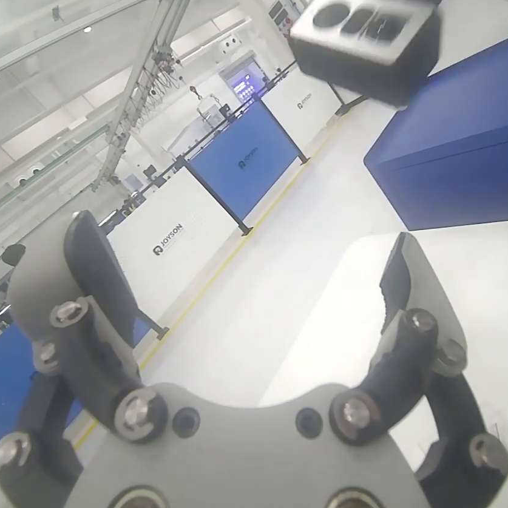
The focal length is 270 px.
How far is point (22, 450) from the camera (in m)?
0.061
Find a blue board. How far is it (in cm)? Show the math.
Pixel: (241, 164)
Edges: (223, 131), (272, 184)
Span in the image = sqrt((272 - 223)^2 + (184 - 131)^2) = 72 px
Actual span: about 79.4 cm
Depth = focal length * actual span / span in the image = 270 * 79.4 / 72 = 297.8 cm
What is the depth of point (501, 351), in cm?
35.6
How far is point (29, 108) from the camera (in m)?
3.787
